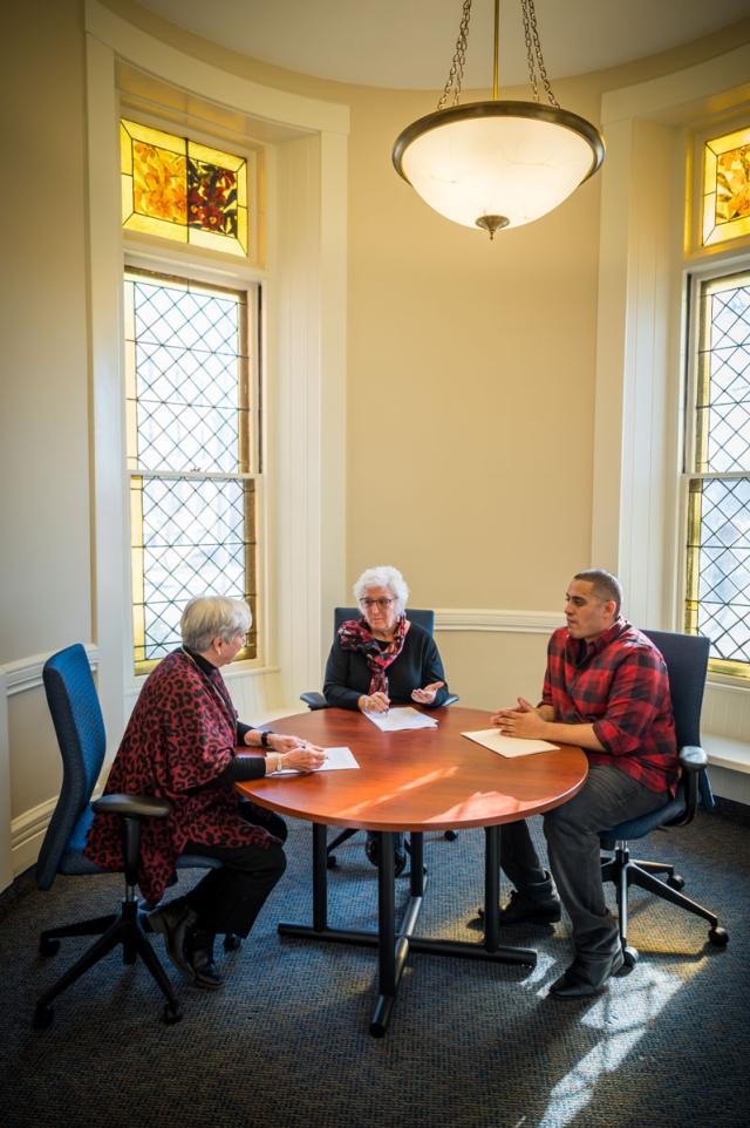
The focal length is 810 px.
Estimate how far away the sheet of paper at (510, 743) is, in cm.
264.1
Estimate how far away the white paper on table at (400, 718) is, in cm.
294.5
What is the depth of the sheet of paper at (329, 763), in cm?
248.6
